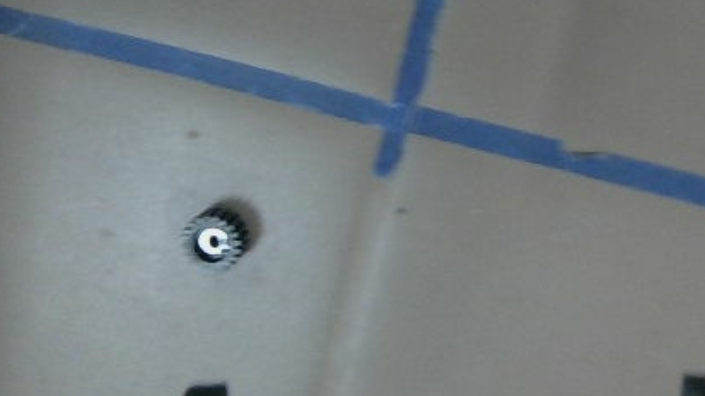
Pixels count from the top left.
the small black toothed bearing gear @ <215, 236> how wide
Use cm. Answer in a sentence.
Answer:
The physical width of the small black toothed bearing gear @ <215, 236> comes out to 2.2 centimetres.
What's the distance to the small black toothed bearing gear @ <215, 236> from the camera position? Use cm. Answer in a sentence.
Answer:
The estimated depth of the small black toothed bearing gear @ <215, 236> from the camera is 28.7 centimetres.
